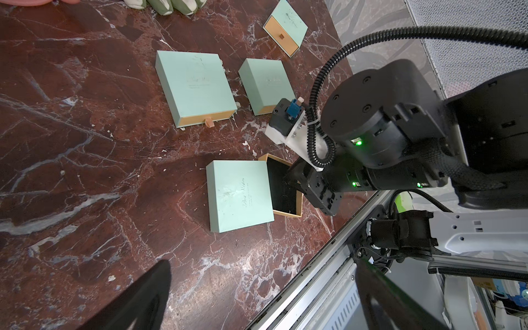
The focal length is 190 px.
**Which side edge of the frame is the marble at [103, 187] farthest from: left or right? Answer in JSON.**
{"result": "right"}

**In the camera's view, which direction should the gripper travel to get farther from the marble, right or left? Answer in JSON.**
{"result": "right"}

